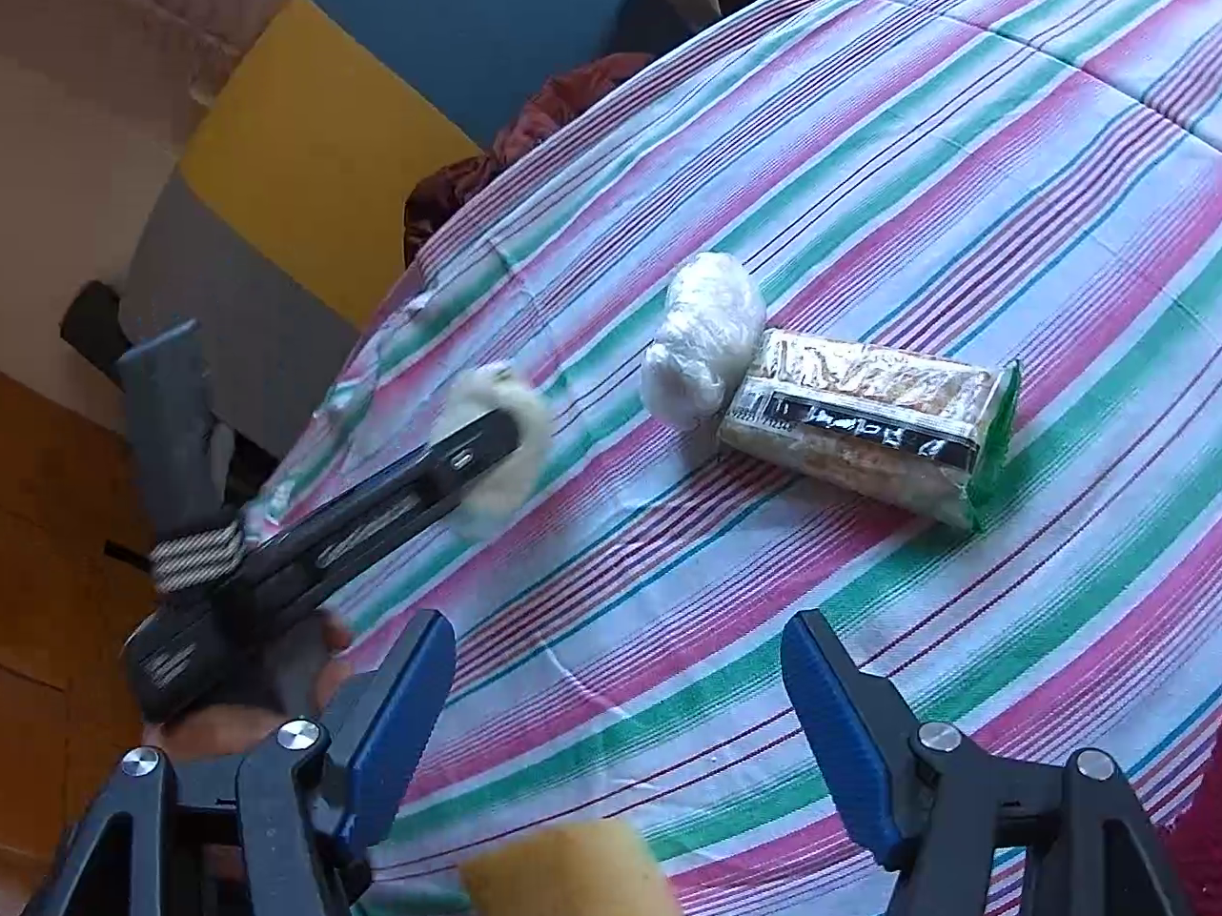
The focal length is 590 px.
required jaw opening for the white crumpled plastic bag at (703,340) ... 4 centimeters
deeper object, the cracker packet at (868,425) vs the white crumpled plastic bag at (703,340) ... The white crumpled plastic bag
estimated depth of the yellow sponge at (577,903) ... 14 centimeters
